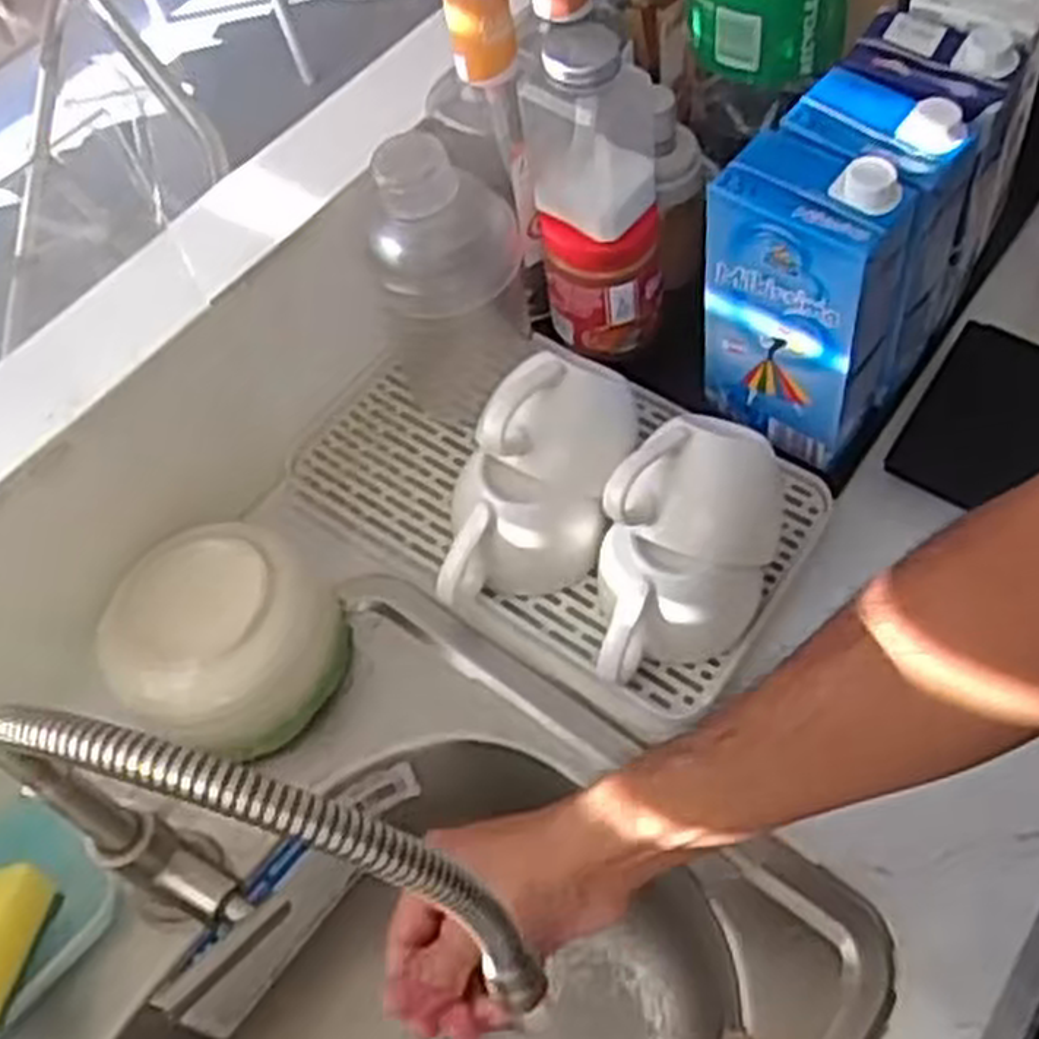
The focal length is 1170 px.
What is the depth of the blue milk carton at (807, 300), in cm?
67.4
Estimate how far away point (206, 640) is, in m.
0.601
